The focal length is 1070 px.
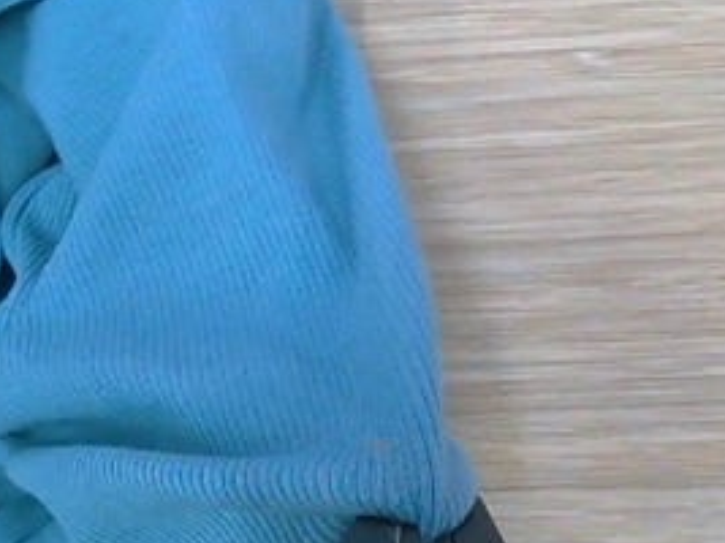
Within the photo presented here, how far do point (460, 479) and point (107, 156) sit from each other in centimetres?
8.7

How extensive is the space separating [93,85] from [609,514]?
0.433ft

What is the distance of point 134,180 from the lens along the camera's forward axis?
0.18 m

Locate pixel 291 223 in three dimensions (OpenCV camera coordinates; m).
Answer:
(-0.011, -0.007, 0.174)

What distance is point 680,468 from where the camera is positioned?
213 mm

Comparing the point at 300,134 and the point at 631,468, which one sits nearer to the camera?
the point at 300,134

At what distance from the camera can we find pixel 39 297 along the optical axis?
184 mm

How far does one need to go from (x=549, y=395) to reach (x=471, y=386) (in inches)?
0.67

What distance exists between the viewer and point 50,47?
217 mm

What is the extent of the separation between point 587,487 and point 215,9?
0.384 feet

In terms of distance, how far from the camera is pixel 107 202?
183mm

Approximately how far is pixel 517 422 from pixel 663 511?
0.117 ft

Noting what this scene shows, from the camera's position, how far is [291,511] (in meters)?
0.14

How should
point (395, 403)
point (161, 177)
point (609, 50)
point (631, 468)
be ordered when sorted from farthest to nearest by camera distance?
point (609, 50), point (631, 468), point (161, 177), point (395, 403)

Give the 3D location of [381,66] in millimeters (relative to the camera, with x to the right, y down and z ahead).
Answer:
(5, -47, 254)

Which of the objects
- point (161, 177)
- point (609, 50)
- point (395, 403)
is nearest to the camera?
point (395, 403)

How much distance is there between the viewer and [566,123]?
0.791 feet

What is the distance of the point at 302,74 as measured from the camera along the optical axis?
0.651 feet

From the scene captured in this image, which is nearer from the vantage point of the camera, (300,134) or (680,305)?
(300,134)

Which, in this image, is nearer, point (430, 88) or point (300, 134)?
point (300, 134)

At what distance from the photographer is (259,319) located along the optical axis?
16.7 centimetres

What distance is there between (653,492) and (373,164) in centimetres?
9.0

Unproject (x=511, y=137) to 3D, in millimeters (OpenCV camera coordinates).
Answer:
(34, -30, 243)
